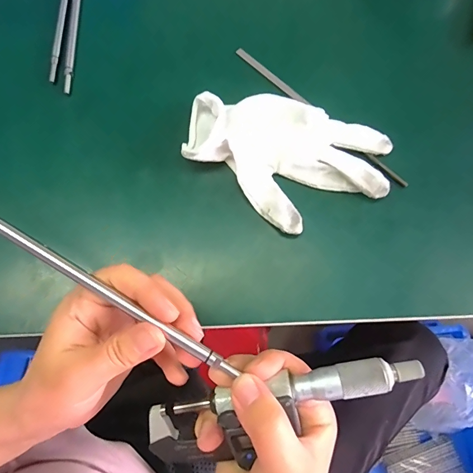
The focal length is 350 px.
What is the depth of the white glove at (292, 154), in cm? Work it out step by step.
Edge pixels: (189, 128), (389, 190)
Real span ≈ 17.2 cm
Span in pixels = √((389 - 189)² + (190 - 128)²) = 209 px
Depth = focal length × real span / span in pixels = 350 × 17.2 / 209 = 28.8 cm
